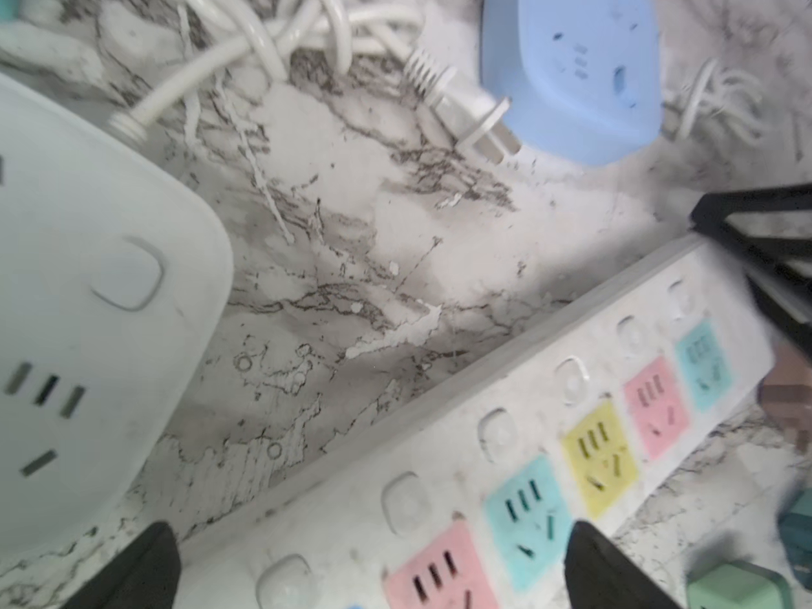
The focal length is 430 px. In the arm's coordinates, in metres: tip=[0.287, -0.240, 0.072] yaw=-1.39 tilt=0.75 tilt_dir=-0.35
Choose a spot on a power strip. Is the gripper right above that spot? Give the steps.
Power strip: at (390, 566)
Going straight down, the gripper lands at: (323, 509)
Gap right in the image ≈ 0.020 m
Gap up in the image ≈ -0.017 m
Image right, in the arm's axes = (cos(yaw), sin(yaw)) = (cos(-1.39), sin(-1.39)) = (0.180, -0.984)
Image up, in the arm's axes = (-sin(yaw), cos(yaw)) = (0.984, 0.180)
Move = gap right × image right + gap up × image up = 0.020 × (0.180, -0.984) + (-0.017) × (0.984, 0.180) = (-0.013, -0.023) m
New position = tip + move = (0.287, -0.240) + (-0.013, -0.023) = (0.274, -0.263) m
Distance to move = √((-0.013)² + (-0.023)²) = 0.026 m
Lined up (within 0.02 m)? 0.026 ≥ 0.02, so no
